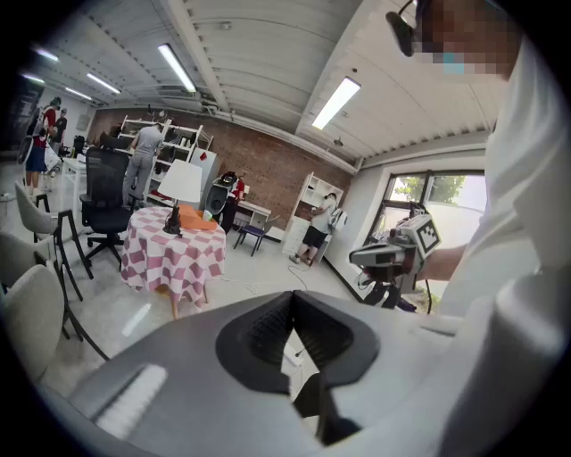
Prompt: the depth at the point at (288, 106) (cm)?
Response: Roughly 214.9 cm

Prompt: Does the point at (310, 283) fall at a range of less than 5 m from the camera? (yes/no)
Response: Yes

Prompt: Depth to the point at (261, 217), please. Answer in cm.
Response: Roughly 332.7 cm

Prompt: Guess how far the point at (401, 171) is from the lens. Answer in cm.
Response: Roughly 218.0 cm

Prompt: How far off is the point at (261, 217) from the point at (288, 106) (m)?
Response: Roughly 2.544 m

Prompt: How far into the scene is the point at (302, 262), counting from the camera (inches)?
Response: Roughly 114.6 in

